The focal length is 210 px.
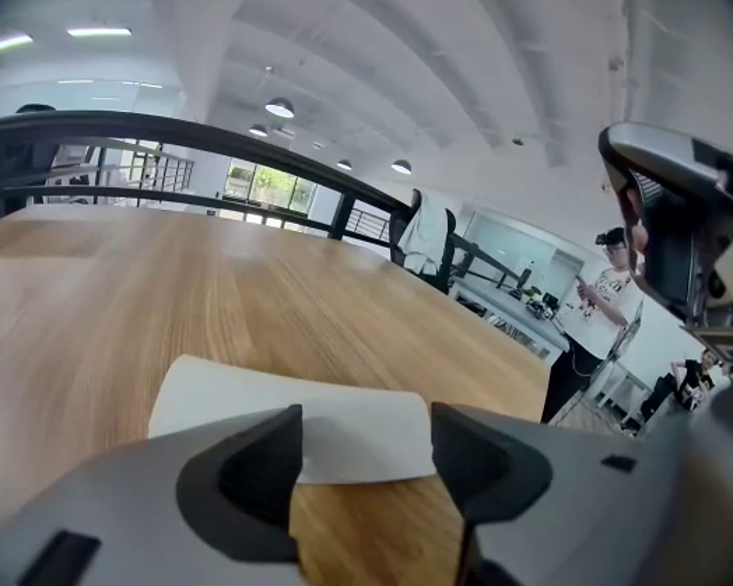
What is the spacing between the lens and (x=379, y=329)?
0.917 ft

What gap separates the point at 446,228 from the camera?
3.641 feet

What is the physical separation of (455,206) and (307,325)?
5771 mm

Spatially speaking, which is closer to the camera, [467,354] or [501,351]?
[467,354]

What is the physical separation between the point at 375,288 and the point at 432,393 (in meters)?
0.279

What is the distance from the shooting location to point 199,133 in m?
0.461

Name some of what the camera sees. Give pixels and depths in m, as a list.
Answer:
- black railing (200,132): 0.461 m

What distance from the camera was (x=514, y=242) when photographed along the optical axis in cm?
495.6

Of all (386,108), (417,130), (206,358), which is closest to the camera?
(206,358)

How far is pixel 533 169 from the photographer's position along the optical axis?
3.458 m

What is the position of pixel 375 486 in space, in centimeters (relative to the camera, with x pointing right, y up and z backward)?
(0.5, -11.2, -9.6)

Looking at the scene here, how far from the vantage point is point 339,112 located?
4.563 m

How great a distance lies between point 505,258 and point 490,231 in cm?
87.2

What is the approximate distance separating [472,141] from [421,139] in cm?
142.1

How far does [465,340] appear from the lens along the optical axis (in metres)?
0.355

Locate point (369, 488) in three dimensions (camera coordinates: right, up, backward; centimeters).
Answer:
(0.2, -11.2, -9.3)

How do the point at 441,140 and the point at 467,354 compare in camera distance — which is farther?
the point at 441,140

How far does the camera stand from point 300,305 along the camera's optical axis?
0.852 feet
